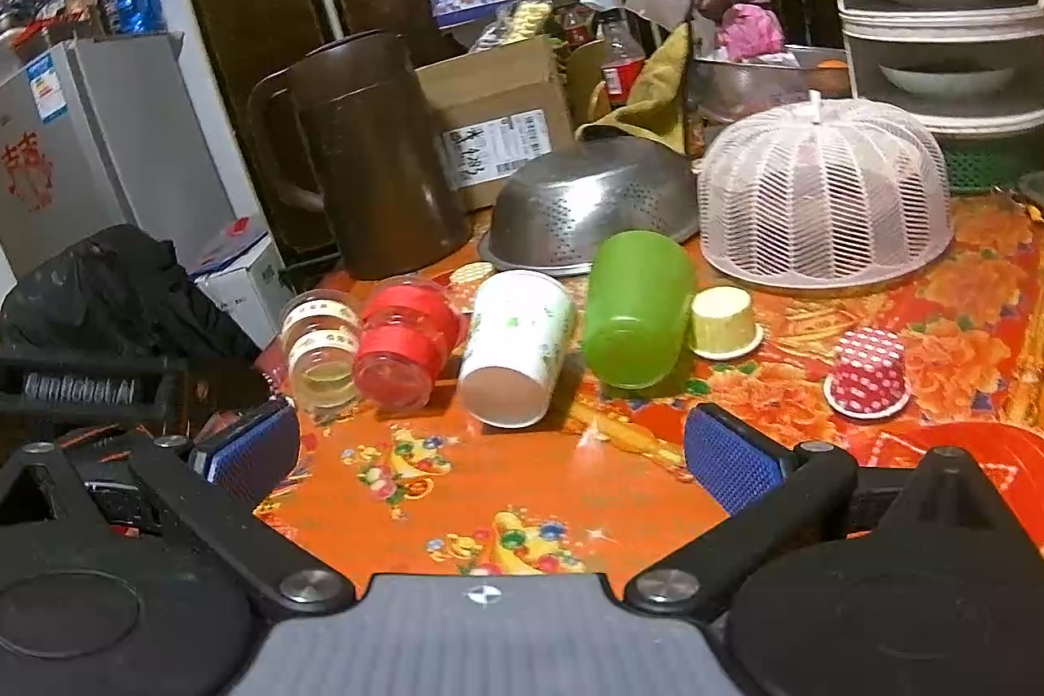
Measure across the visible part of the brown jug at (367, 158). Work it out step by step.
Real span ≈ 19.1 cm
Edges: (278, 194), (436, 132)
Span in pixels = sqrt((436 - 278)^2 + (194 - 132)^2) = 170 px
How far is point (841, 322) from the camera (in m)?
0.346
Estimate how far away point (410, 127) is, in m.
0.631
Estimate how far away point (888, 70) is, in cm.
50.2
